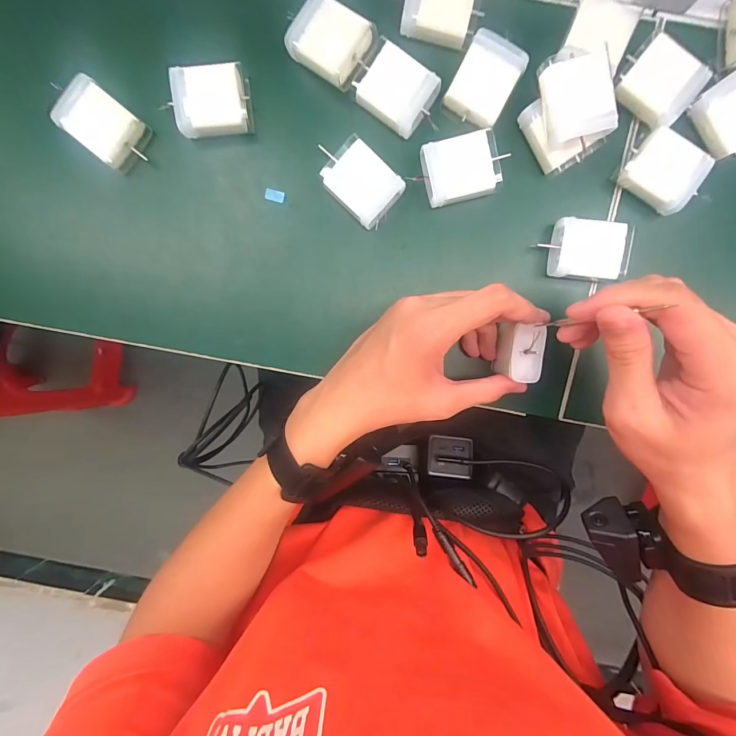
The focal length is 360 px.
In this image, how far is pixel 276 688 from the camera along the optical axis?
21.6 cm

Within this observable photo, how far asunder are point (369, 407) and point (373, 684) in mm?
168

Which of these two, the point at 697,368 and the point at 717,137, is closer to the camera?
the point at 697,368

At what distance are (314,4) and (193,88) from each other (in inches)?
3.94

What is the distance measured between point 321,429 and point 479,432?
0.247m

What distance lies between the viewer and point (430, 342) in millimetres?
214

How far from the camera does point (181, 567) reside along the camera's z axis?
0.943 feet

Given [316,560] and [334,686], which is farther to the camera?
[316,560]

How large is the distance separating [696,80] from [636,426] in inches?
9.73

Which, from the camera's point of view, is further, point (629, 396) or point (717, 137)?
point (717, 137)

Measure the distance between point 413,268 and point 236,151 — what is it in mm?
162

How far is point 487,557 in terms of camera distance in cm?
37.3

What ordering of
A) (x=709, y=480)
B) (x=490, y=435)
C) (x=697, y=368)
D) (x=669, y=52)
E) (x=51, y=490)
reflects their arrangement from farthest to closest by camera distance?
(x=51, y=490)
(x=490, y=435)
(x=669, y=52)
(x=709, y=480)
(x=697, y=368)

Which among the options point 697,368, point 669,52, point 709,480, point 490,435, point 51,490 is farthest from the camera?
point 51,490

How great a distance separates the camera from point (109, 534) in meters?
1.182

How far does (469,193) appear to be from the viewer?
263 millimetres

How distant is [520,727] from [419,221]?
0.323 m

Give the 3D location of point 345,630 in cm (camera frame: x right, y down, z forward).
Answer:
(-1.6, 19.0, 25.8)

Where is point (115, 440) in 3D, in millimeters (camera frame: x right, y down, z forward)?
(-769, 222, 1107)

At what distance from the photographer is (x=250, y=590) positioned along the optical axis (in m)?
0.297

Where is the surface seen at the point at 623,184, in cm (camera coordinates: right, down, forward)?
(18.8, -13.5, 26.4)

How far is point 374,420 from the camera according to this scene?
0.815 ft

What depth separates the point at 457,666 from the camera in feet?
0.761
